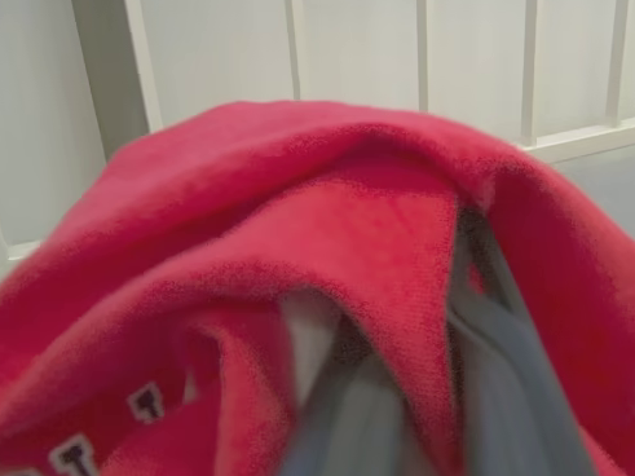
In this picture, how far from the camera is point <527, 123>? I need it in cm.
103.3 cm.
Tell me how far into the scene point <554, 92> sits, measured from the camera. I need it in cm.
111.9 cm.
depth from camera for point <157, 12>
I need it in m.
0.958 m.
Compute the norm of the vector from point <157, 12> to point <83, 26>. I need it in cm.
10.5 cm.
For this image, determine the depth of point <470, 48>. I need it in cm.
103.6 cm.
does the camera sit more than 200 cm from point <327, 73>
No.
